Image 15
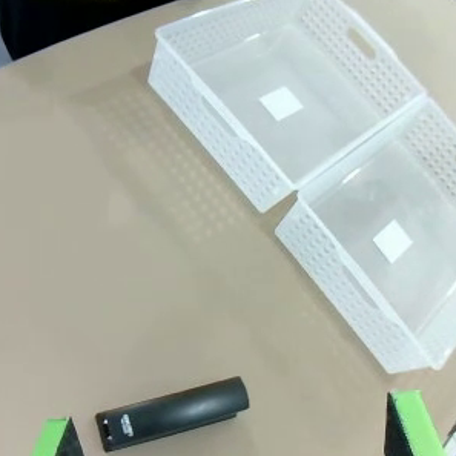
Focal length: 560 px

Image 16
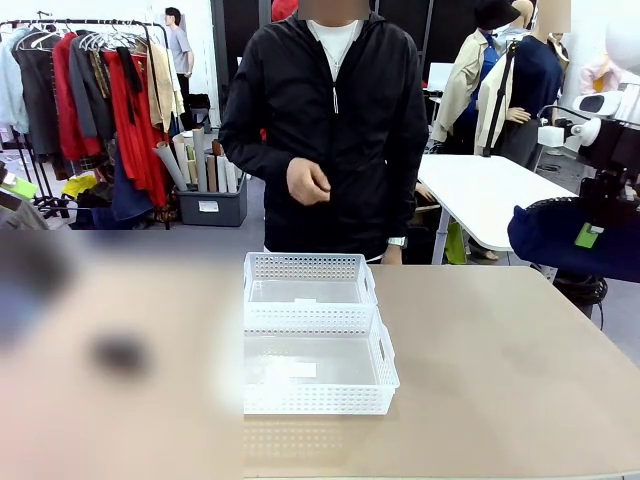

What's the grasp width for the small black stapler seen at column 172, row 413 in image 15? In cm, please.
3.1 centimeters
